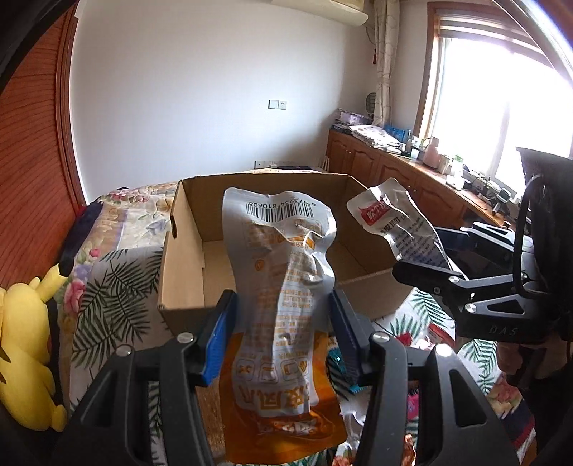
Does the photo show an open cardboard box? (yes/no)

Yes.

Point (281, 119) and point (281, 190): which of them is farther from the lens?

Point (281, 119).

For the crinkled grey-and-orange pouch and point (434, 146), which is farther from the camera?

Point (434, 146).

